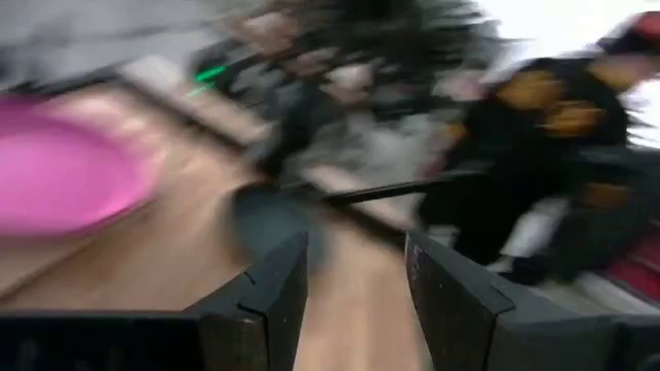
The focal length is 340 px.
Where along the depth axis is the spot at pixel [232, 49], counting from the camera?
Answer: It's about 173.8 centimeters away.
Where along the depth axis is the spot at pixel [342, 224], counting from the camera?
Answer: It's about 72.7 centimeters away.
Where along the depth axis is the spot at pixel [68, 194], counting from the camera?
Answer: It's about 35.3 centimeters away.
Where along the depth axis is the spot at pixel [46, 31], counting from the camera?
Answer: It's about 224.2 centimeters away.
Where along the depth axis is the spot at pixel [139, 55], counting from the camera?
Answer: It's about 269.1 centimeters away.
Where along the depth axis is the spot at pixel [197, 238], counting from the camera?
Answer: It's about 48.8 centimeters away.
